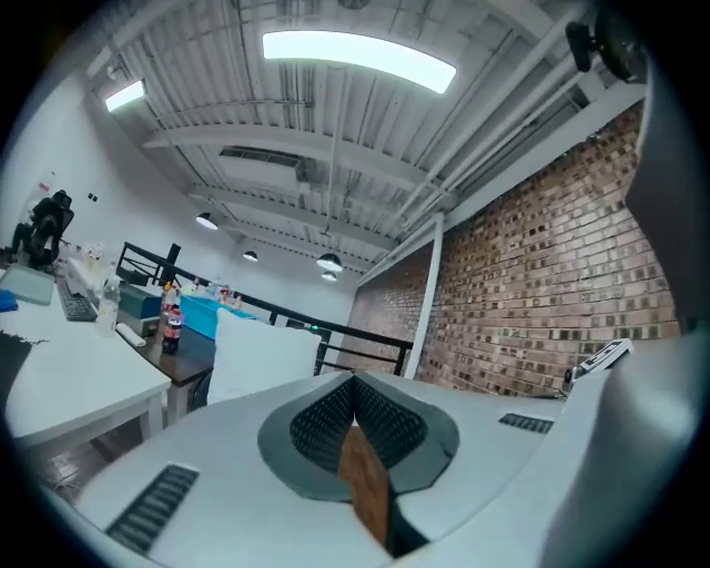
<question>camera to the cushion at (265, 357) distance pls
[A] 0.80m [B] 2.45m [C] 0.46m [D] 1.40m</question>
<answer>[C] 0.46m</answer>
<question>the depth at point (401, 252)?
[A] 5.12m [B] 8.07m [C] 3.24m</question>
<answer>[C] 3.24m</answer>
<question>point (221, 397) vs point (348, 175), which is further away
[A] point (348, 175) [B] point (221, 397)</question>
<answer>[A] point (348, 175)</answer>
<question>how much further back is point (294, 286) compared to point (388, 279)
[A] 1.73m [B] 1.21m</question>
<answer>[B] 1.21m</answer>
